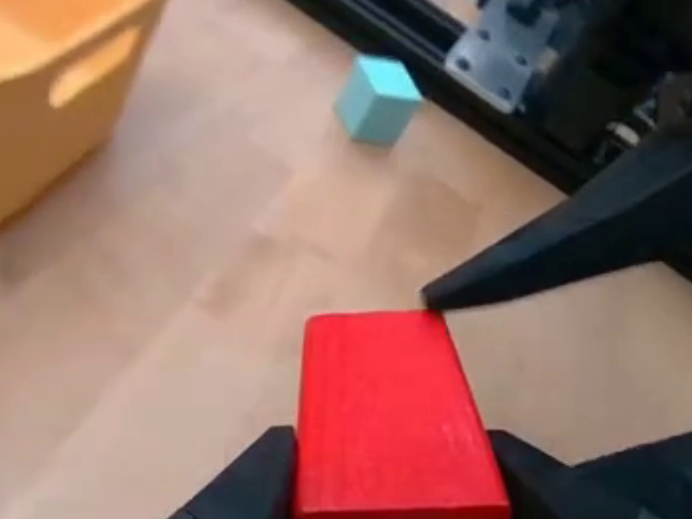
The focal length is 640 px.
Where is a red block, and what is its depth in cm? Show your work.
Location: (393, 478)
Edges: (294, 483), (504, 483)
Size in pixels = 504 - 294 = 210 px
True size ≈ 2.9 cm
Depth = focal length × true size / size in pixels = 640 × 2.9 / 210 = 8.8 cm
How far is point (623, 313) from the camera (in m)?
0.36
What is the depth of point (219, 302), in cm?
25.2
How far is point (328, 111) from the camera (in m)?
0.35
